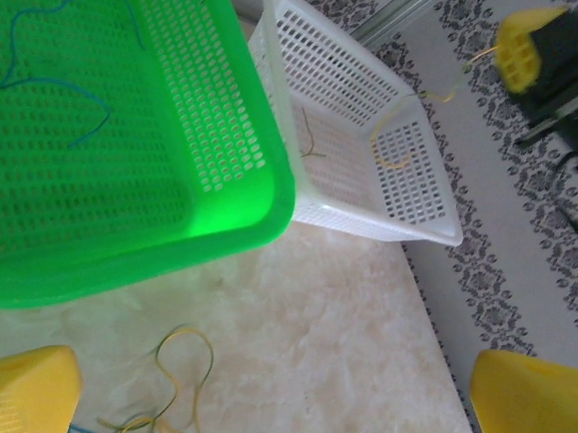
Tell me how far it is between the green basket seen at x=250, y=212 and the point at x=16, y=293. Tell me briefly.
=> Roughly 18.6 cm in a straight line.
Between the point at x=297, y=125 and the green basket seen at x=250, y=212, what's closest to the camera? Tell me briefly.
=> The green basket seen at x=250, y=212 is closer to the camera.
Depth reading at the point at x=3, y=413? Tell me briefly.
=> That's 6.7 cm.
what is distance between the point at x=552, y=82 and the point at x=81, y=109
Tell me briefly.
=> Close to 36.6 cm.
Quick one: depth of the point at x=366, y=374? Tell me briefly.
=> Its depth is about 46.4 cm.
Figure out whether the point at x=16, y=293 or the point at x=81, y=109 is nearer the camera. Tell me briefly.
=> That would be the point at x=16, y=293.
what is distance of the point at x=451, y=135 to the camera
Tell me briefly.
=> The point at x=451, y=135 sits about 66.5 cm away.
